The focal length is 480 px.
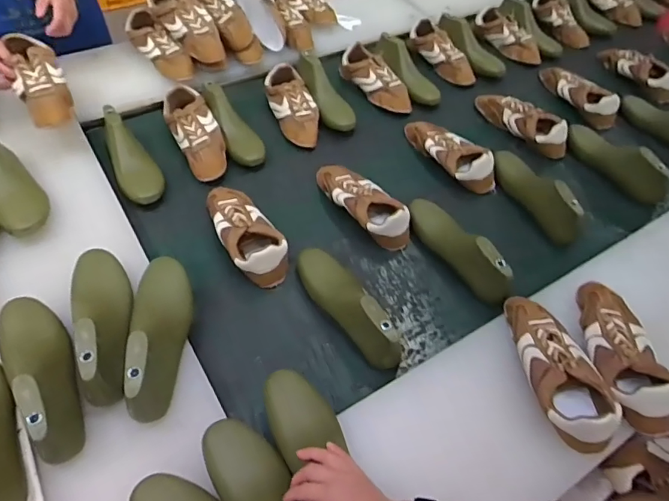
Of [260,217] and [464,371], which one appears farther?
[260,217]

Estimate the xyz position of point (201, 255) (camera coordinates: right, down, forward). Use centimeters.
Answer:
(-24.2, 0.9, 87.1)

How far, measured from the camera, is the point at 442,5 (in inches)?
61.55

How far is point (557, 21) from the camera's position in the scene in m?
1.50

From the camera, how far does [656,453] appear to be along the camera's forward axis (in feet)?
2.89

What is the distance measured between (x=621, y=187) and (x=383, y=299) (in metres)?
0.67

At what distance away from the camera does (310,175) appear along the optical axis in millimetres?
1048

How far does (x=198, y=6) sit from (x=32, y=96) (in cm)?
44.8

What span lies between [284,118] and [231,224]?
36.1cm

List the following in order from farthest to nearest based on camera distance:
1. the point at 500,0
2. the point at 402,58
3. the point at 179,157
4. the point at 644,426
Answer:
the point at 500,0
the point at 402,58
the point at 179,157
the point at 644,426

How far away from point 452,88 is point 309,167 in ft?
1.59

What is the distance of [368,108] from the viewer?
3.978ft

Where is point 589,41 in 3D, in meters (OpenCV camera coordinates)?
(0.771, -0.633, 1.453)

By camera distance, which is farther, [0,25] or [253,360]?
[0,25]

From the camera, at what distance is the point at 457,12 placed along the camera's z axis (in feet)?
5.10

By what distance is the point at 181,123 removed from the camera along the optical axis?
1020 mm

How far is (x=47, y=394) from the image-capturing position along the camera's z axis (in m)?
0.61

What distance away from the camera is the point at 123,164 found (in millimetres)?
960

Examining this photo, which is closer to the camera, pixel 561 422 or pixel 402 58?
pixel 561 422

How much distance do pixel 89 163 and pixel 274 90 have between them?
43.4 cm

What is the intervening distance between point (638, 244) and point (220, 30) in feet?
3.42

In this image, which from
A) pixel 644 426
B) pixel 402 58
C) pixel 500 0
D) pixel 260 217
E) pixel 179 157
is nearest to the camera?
pixel 644 426

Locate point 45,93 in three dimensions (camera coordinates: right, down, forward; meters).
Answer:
(-0.540, -0.294, 0.899)
